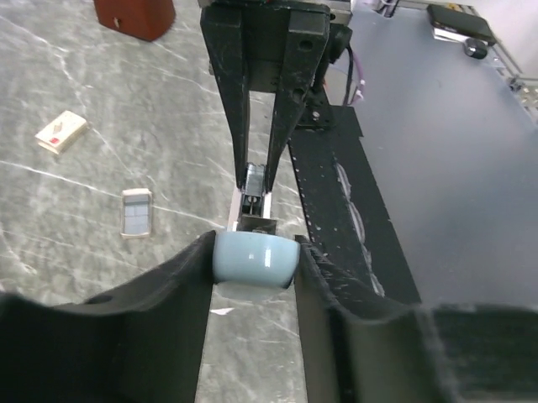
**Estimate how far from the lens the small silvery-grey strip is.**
38.0cm.

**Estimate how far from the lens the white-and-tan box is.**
40.6cm.

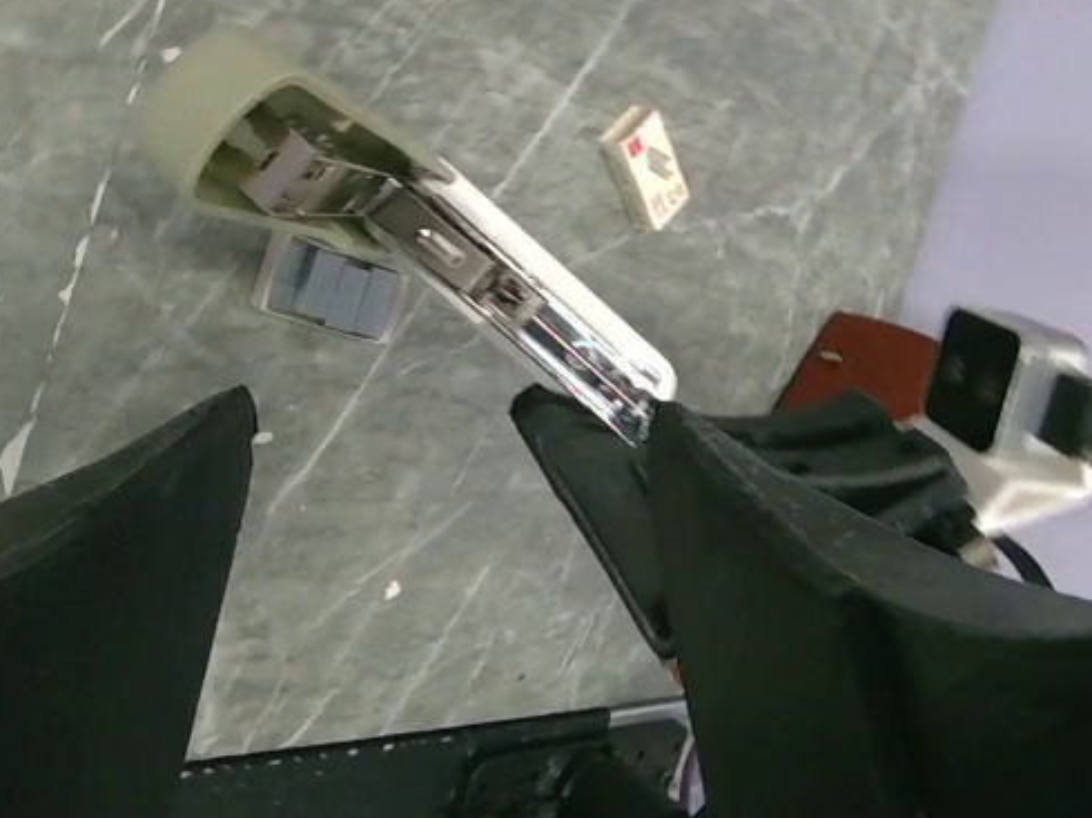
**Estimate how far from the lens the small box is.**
42.5cm.

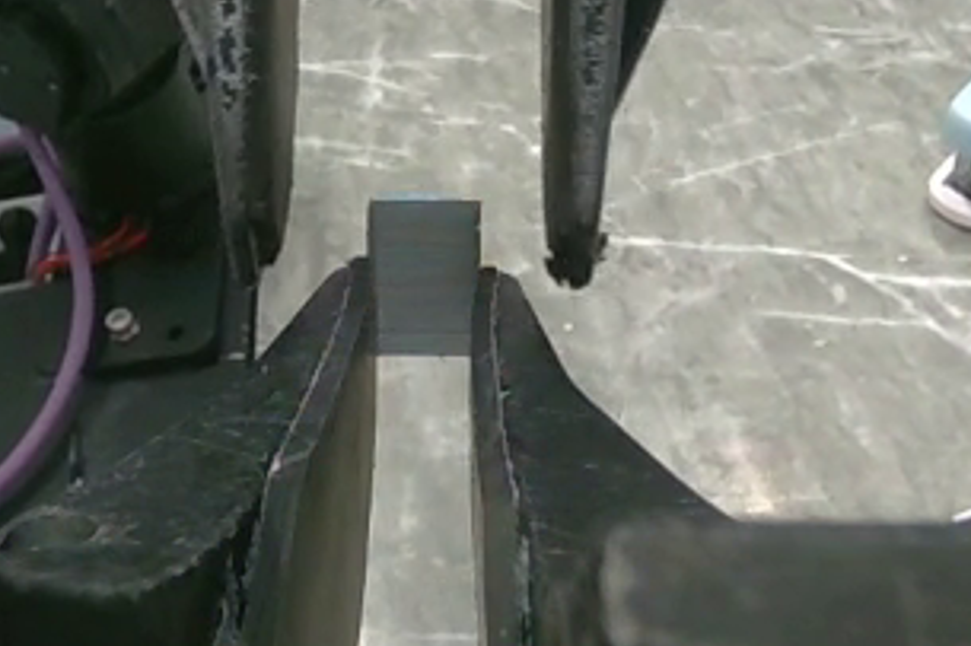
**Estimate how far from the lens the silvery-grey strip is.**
14.5cm.

